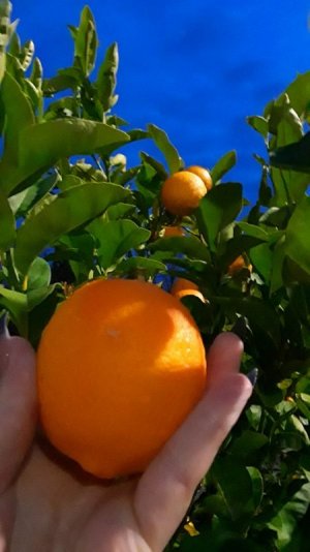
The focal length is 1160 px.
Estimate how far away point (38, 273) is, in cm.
62.5
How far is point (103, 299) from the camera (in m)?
0.505
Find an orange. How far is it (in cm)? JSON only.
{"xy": [118, 374], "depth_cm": 48.3}
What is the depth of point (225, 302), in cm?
60.4
